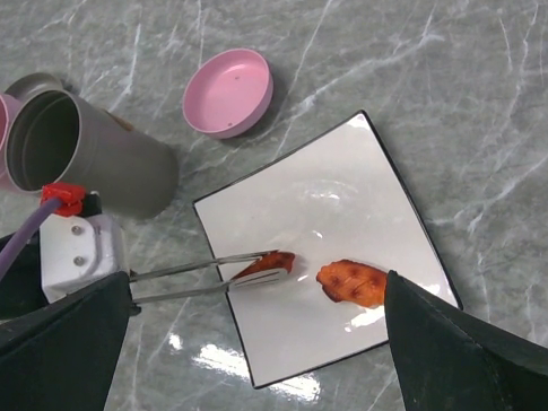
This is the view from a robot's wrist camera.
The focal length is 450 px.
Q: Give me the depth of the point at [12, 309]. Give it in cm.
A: 29.9 centimeters.
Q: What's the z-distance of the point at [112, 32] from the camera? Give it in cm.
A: 64.4 centimeters.
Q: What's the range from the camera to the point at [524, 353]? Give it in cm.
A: 7.9 centimeters.
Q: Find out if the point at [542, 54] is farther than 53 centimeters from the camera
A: No.
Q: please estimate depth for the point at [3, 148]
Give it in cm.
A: 45.1 centimeters.
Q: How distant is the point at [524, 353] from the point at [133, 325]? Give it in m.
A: 0.517 meters.
